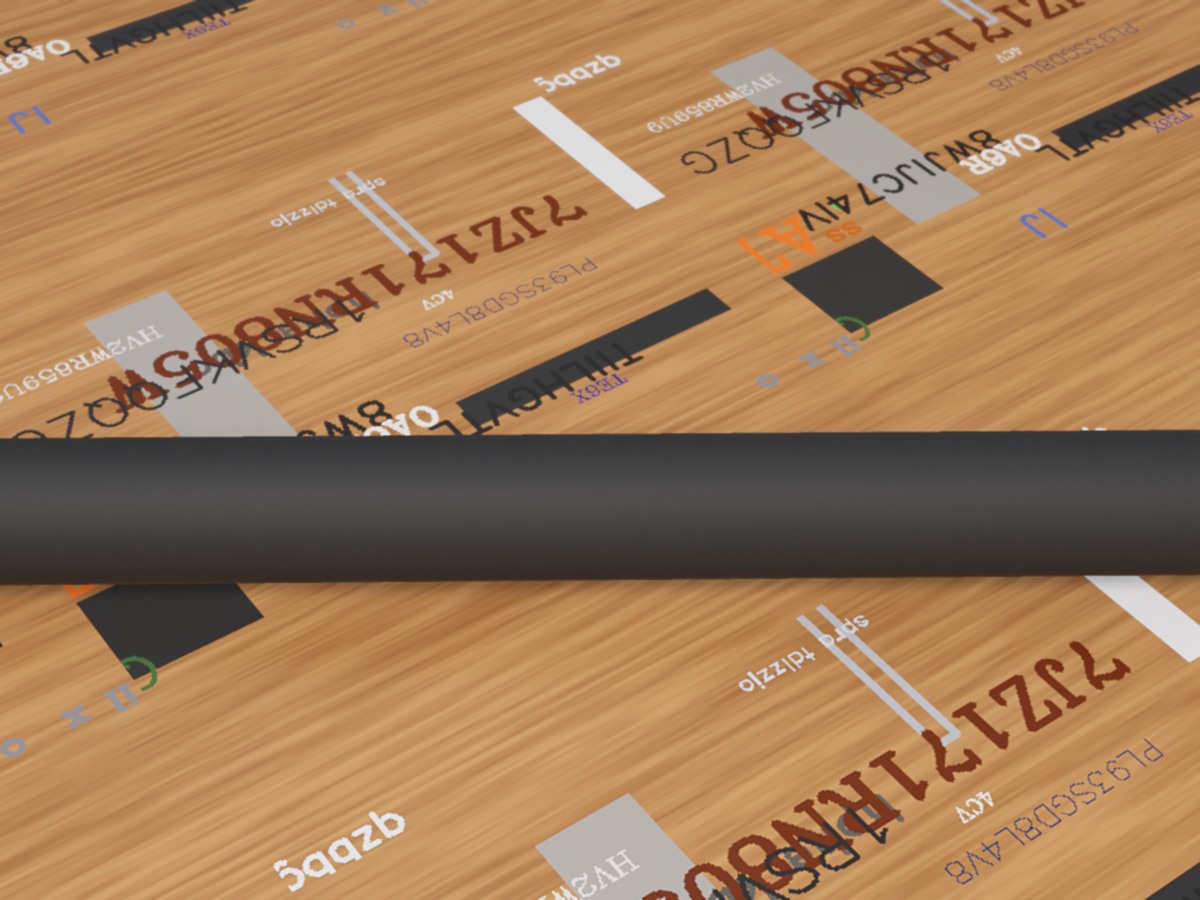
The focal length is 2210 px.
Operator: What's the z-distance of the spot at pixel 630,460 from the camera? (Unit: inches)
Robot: 14.4 in
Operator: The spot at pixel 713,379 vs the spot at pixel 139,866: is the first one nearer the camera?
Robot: no
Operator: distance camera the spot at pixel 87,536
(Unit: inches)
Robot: 14.3 in
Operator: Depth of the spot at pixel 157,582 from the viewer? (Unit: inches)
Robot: 14.7 in
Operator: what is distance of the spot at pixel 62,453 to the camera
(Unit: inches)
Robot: 14.4 in
